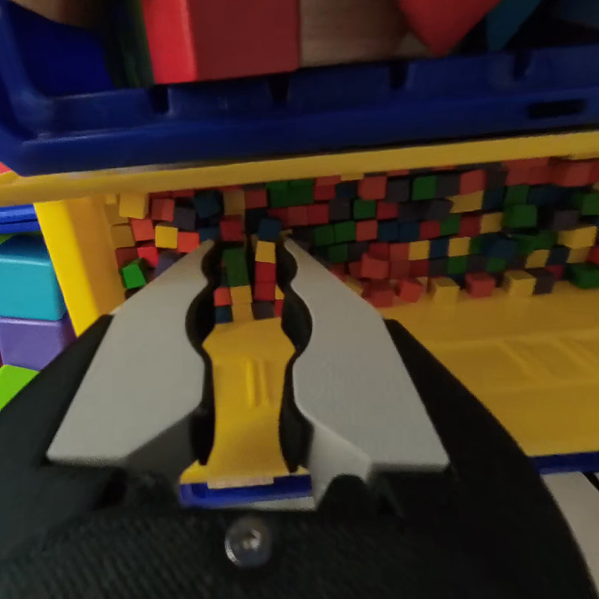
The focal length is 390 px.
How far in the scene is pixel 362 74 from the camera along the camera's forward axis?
10.0cm

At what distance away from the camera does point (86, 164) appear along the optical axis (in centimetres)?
9.1

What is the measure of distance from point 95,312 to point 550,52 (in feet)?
0.57

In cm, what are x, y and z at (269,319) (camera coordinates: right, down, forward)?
(-1.8, 0.9, 20.1)

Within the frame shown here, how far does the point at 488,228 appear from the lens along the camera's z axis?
203 mm

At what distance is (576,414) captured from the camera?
15.7 centimetres

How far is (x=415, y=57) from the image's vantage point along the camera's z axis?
0.11m

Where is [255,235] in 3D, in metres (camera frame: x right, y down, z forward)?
(-0.023, -0.032, 0.183)

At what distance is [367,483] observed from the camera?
67 mm

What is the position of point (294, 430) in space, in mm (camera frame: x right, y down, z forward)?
(-2, 25, 77)

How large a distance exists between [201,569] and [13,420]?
0.04m

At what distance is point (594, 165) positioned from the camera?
0.18 m

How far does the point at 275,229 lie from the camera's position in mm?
176

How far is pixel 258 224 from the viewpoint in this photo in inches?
7.15
